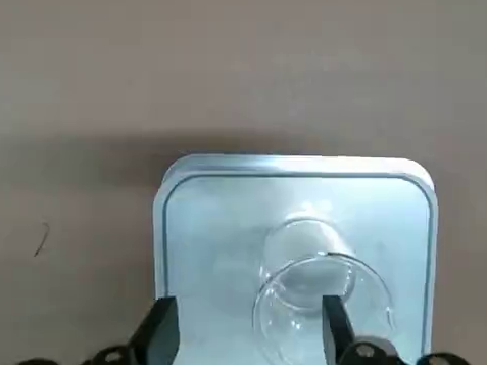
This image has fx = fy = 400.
Is the white electronic scale at column 210, row 220 positioned to the left or right of the gripper in this frame? left
tcp to the white electronic scale at column 210, row 220 along the approach axis, how far
In cm, please. Just the number. 4.6
In the tool frame, what's the up-or-down component of the offset to the white electronic scale at column 210, row 220 from the tool axis (cm)? Just the number. Use signs: + is down. -2.4
